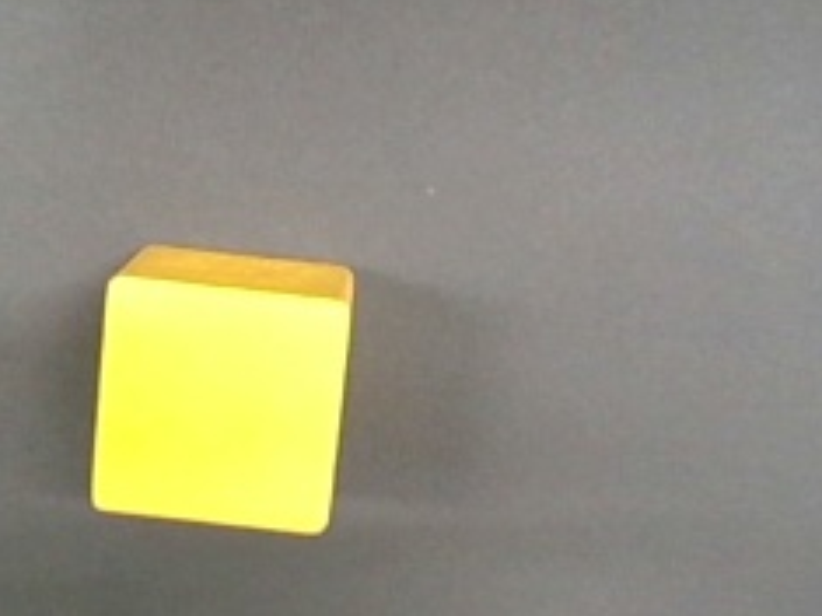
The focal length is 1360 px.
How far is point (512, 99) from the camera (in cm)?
31.7
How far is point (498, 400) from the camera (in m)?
0.326
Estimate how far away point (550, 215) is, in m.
0.320
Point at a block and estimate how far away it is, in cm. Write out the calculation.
Pixel: (225, 400)
Endpoints: (101, 376), (344, 403)
Size in pixels = √((344 − 101)² + (403 − 376)²) = 244 px
Physical size ≈ 4.9 cm
Depth = focal length × physical size ÷ size in pixels = 1360 × 4.9 ÷ 244 = 27.3 cm
